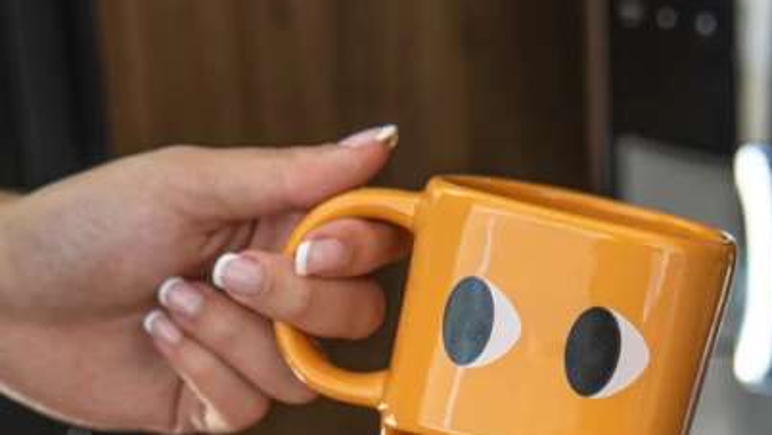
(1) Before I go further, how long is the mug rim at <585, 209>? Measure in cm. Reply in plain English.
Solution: The real-world length of the mug rim at <585, 209> comes to approximately 8.7 centimetres.
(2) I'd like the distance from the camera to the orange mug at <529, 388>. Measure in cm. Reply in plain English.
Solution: The orange mug at <529, 388> has a depth from the camera of 79.5 centimetres.
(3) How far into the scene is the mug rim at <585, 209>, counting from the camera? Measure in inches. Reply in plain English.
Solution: The mug rim at <585, 209> appears at a camera distance of 32.5 inches.
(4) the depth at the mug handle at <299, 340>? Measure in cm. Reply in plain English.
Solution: The depth of the mug handle at <299, 340> is 85.9 centimetres.
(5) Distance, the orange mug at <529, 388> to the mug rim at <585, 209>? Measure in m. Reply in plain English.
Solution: The Euclidean distance from the orange mug at <529, 388> to the mug rim at <585, 209> measures 0.061 metres.
